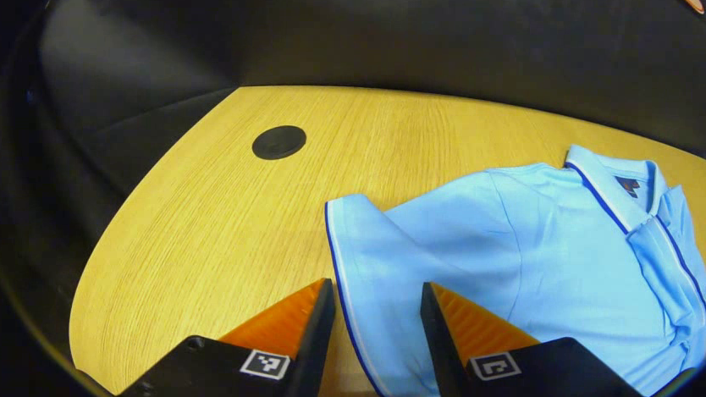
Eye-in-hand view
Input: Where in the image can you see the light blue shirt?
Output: [550, 254]
